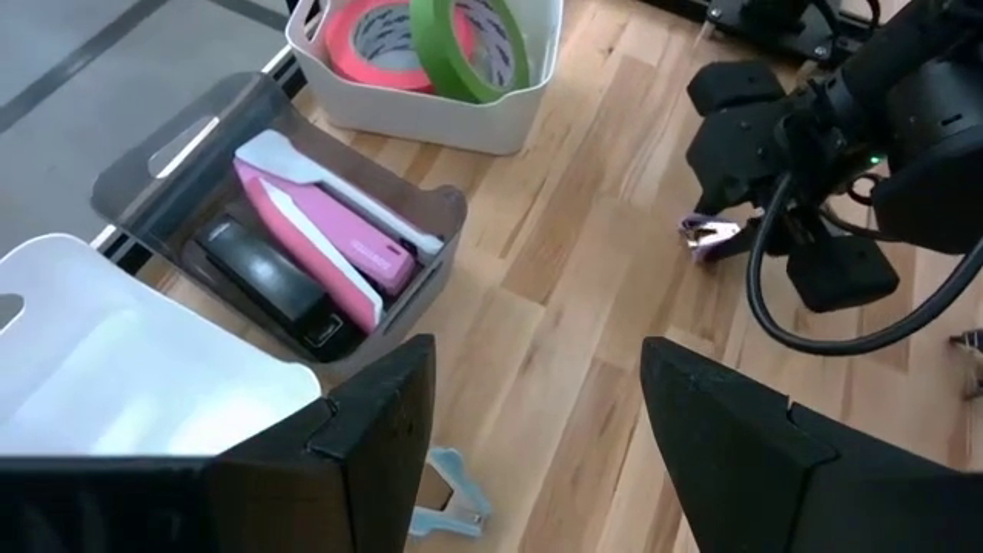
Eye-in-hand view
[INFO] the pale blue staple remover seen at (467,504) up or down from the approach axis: Down.
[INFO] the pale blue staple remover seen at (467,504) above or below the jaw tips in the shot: Below.
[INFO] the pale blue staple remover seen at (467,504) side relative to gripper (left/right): Left.
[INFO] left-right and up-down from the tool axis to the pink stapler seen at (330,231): Left 12.5 cm, down 3.0 cm.
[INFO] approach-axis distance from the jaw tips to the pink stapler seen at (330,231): 23.9 cm.
